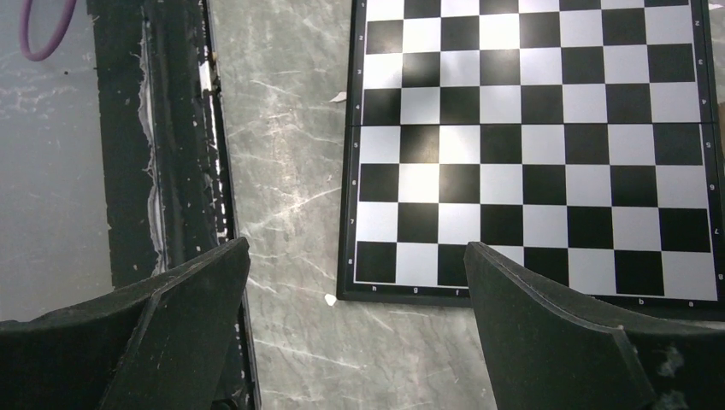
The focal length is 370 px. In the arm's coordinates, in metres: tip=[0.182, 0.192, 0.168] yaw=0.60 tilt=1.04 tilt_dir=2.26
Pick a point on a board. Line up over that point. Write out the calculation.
Board: pixel (532, 140)
Going straight down, the gripper lands at: (389, 257)
Error right in the image ≈ 0.111 m
Error up in the image ≈ 0.090 m
Image right, in the arm's axes = (cos(yaw), sin(yaw)) = (cos(0.60), sin(0.60)) = (0.825, 0.565)
Image up, in the arm's axes = (-sin(yaw), cos(yaw)) = (-0.565, 0.825)
Move = error right * image right + error up * image up = 0.111 * (0.825, 0.565) + 0.090 * (-0.565, 0.825) = (0.041, 0.137) m
New position = tip + move = (0.182, 0.192) + (0.041, 0.137) = (0.223, 0.329) m
Distance to move = sqrt(0.041^2 + 0.137^2) = 0.143 m
Lined up to begin with (within 0.02 m)? 0.143 >= 0.02, so no
